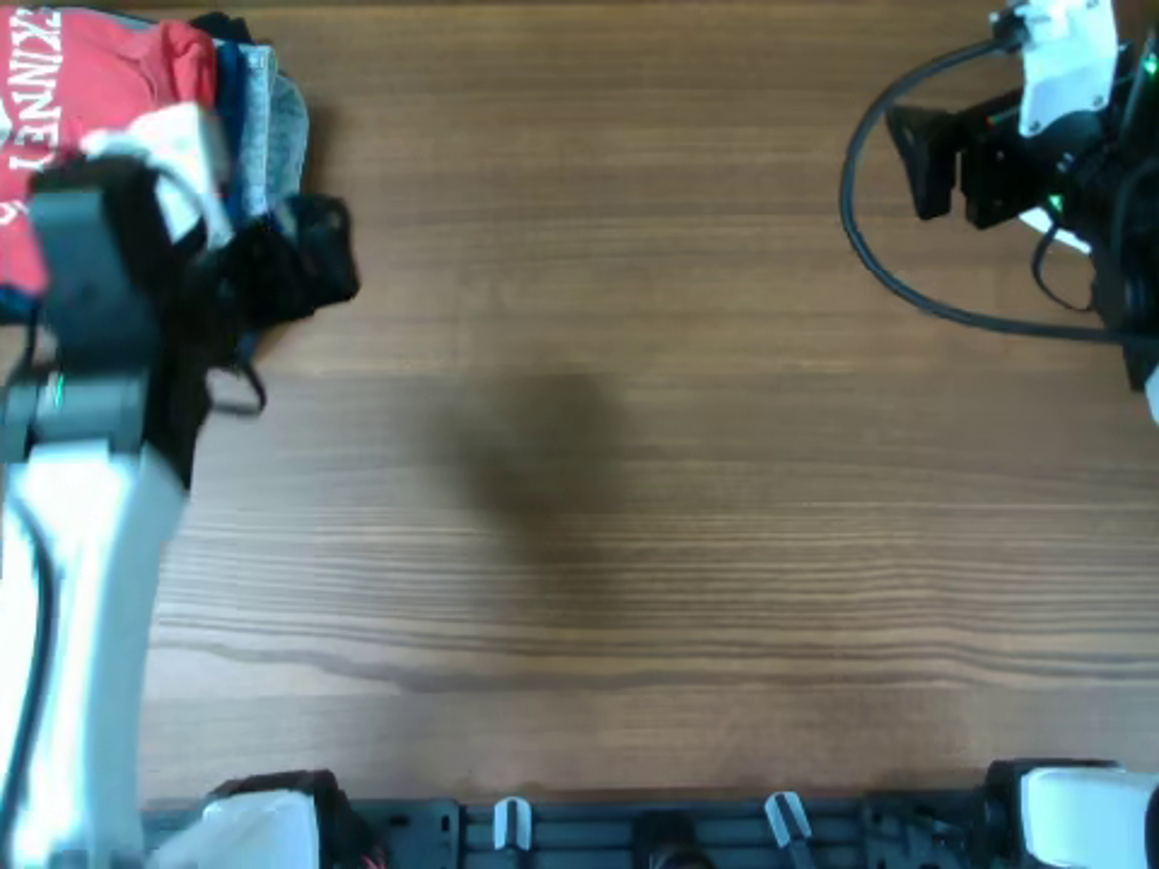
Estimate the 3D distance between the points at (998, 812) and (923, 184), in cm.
39.5
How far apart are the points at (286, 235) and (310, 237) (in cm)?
1.6
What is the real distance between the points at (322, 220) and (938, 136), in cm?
36.0
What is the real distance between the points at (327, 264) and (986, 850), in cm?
55.8
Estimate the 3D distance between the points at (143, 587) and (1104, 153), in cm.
52.7
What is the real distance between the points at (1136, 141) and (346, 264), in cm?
43.6
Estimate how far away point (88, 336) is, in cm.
53.0
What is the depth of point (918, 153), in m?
0.638
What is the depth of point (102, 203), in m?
0.500
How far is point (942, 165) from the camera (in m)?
0.642
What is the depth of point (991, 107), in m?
0.628
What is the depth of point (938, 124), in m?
0.627
